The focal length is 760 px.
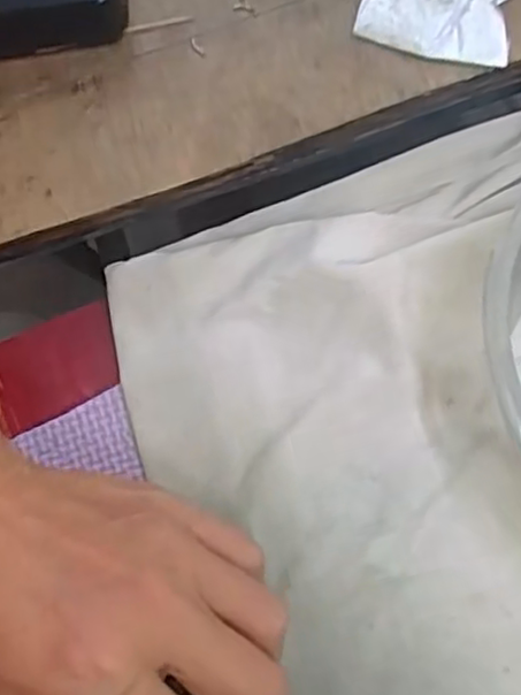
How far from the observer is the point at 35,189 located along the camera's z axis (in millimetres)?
279

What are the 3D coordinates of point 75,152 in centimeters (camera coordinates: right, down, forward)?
(-6.8, -7.1, 28.0)

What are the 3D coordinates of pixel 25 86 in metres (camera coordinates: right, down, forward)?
(-0.088, -0.098, 0.289)

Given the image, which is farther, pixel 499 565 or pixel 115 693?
pixel 499 565

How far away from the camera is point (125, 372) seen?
0.939ft

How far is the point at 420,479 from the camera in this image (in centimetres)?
26.0

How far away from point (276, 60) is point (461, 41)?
6.5cm

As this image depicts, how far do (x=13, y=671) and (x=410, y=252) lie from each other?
0.18 meters

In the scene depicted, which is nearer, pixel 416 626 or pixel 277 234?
pixel 416 626

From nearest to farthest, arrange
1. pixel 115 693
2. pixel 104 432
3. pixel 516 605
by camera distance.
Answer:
pixel 115 693 < pixel 516 605 < pixel 104 432

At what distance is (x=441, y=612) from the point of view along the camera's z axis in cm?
25.1

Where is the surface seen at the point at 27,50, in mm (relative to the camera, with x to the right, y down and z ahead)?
(-87, -111, 287)

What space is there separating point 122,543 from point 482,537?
0.395 feet

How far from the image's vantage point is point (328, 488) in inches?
10.39

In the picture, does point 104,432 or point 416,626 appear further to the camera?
point 104,432

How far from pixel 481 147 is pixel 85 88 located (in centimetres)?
15.3

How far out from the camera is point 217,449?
0.27m

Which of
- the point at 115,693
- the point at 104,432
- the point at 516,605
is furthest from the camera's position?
the point at 104,432

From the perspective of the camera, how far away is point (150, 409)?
0.28 metres

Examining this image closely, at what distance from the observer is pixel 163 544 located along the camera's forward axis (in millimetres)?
220

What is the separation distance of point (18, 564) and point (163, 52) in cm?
18.9

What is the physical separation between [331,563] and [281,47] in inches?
7.27

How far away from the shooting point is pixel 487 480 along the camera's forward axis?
259mm
